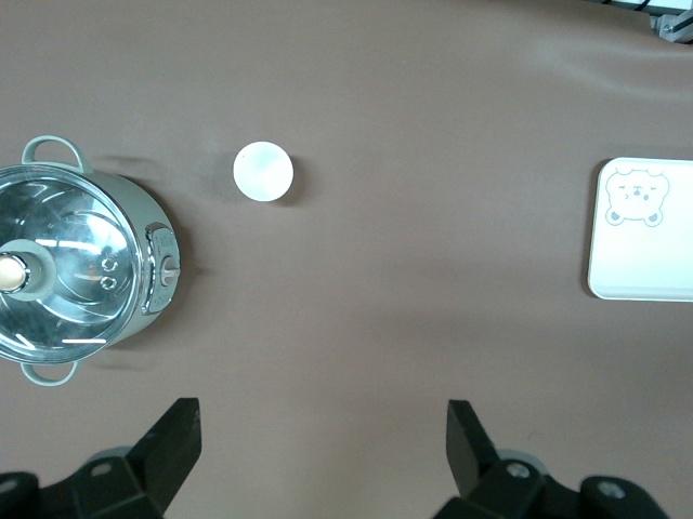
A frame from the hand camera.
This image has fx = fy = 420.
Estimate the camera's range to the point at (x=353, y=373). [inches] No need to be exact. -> 26 inches.
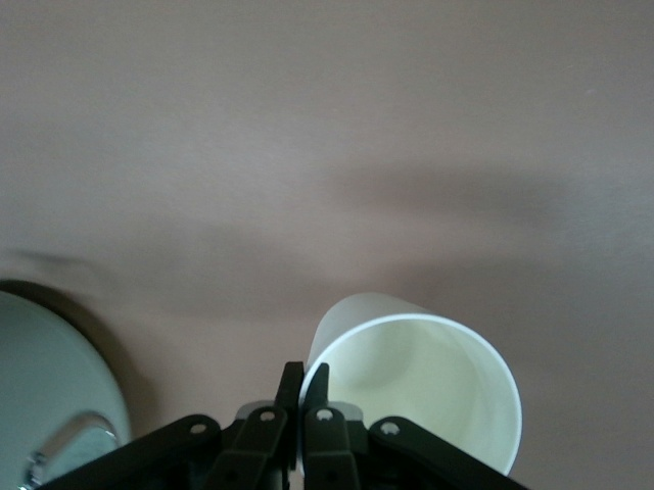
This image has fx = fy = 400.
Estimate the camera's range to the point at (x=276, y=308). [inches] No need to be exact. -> 12 inches.
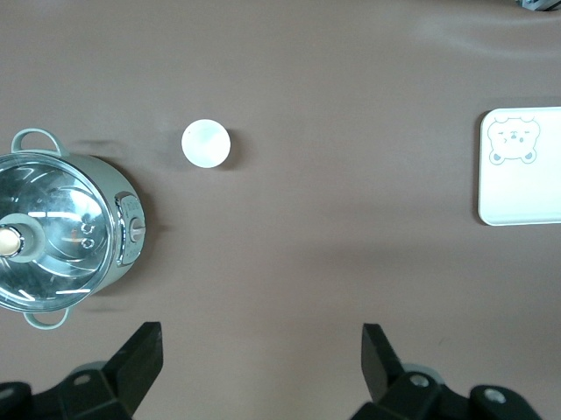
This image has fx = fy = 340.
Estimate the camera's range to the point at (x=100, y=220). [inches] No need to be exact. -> 22 inches.
